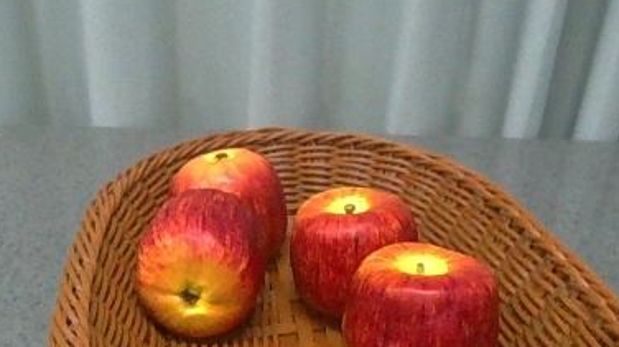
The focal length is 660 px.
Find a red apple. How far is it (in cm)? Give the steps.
Position in the image: (200, 252)
Opposite edges: (200, 189), (200, 336)
Size in the image = 336 − 189 = 147 px
Actual size ≈ 7.4 cm
Depth = focal length × actual size / size in the image = 660 × 7.4 / 147 = 33.2 cm
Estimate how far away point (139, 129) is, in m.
0.67
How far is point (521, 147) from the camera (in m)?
0.65
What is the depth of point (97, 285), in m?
0.30
